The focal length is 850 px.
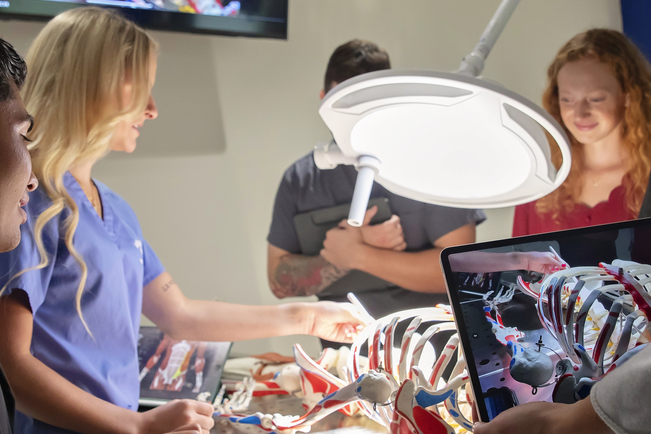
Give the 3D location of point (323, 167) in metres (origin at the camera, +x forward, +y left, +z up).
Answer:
(1.30, 0.00, 0.08)

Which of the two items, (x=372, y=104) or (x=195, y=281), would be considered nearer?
(x=372, y=104)

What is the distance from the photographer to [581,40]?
243 cm

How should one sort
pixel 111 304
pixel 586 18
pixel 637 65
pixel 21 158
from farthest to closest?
1. pixel 586 18
2. pixel 637 65
3. pixel 111 304
4. pixel 21 158

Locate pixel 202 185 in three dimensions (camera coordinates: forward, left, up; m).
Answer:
(3.30, 0.48, 0.12)

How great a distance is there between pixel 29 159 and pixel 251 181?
2.37 meters

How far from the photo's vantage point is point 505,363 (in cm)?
109

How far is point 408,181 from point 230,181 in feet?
7.15

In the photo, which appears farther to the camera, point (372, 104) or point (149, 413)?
point (149, 413)

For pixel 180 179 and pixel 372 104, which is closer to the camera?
pixel 372 104

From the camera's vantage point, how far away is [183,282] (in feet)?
10.7

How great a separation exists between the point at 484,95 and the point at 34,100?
34.5 inches

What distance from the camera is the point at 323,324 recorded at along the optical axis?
1794 mm

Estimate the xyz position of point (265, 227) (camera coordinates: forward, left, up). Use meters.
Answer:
(3.42, 0.25, -0.04)

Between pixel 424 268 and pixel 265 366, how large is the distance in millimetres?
592

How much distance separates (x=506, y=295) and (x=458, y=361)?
0.21 metres

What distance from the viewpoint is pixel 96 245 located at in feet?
4.71

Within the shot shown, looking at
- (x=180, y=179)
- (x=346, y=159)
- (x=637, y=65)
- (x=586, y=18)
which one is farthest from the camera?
(x=586, y=18)

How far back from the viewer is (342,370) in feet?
5.04

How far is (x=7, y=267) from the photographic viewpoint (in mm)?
1316

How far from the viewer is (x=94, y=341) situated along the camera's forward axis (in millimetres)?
1426

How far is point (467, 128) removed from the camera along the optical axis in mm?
1095

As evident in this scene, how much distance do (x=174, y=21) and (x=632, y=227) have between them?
222 centimetres
